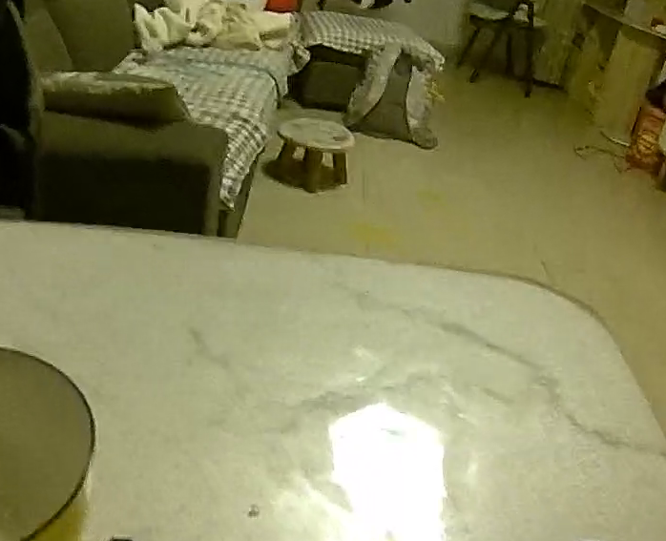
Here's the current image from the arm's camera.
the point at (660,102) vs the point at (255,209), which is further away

the point at (660,102)

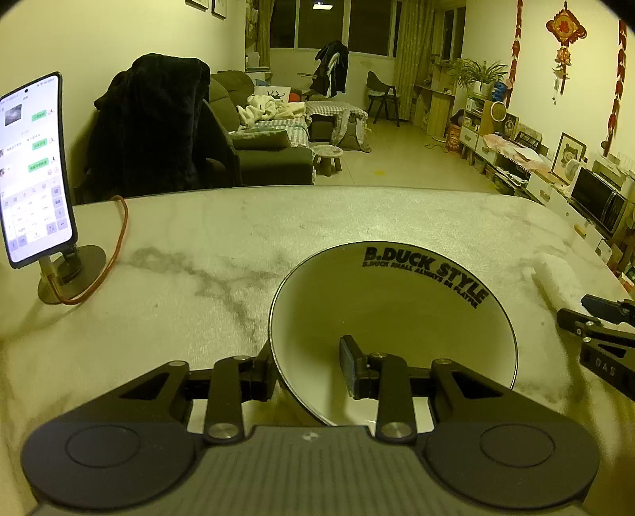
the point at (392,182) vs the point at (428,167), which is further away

the point at (428,167)

